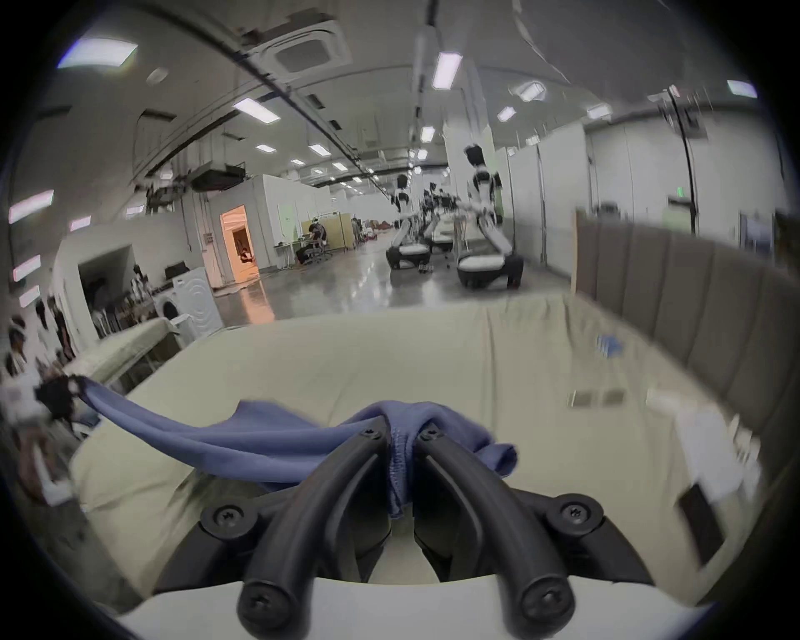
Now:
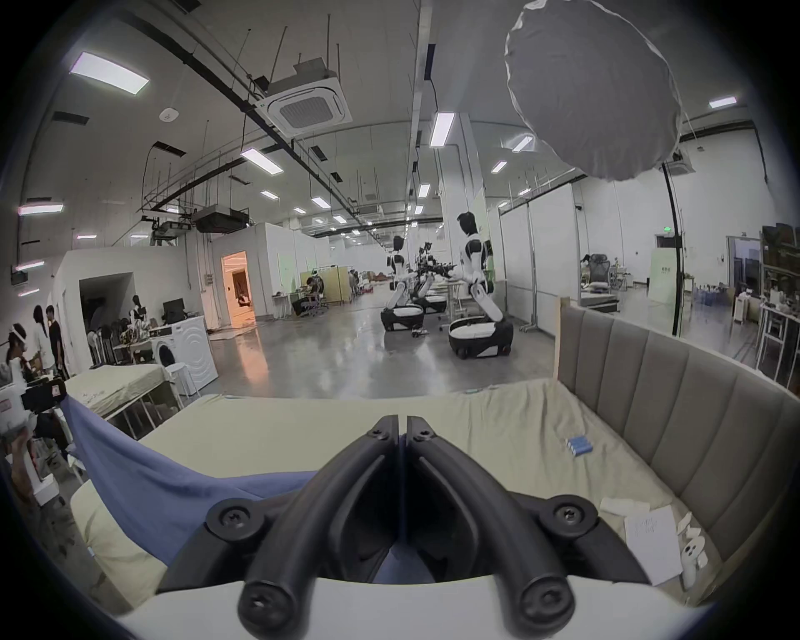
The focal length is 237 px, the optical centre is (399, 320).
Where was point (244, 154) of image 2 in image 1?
[237, 105]
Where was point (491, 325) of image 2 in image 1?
[501, 258]
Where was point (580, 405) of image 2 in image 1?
[604, 310]
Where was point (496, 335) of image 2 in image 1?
[505, 267]
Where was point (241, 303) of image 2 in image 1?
[244, 259]
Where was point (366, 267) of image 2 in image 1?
[369, 216]
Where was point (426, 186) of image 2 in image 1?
[430, 130]
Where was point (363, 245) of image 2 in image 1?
[365, 194]
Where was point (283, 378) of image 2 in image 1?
[287, 316]
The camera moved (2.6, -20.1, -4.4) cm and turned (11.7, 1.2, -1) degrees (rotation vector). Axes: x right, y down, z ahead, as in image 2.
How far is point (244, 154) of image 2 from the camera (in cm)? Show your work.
Match in image 1: (237, 105)
Lens distortion: too large to triangulate
Estimated depth ≈ 277.1 cm
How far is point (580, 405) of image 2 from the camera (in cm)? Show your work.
Match in image 1: (604, 310)
Lens distortion: too large to triangulate
Estimated depth ≈ 70.0 cm
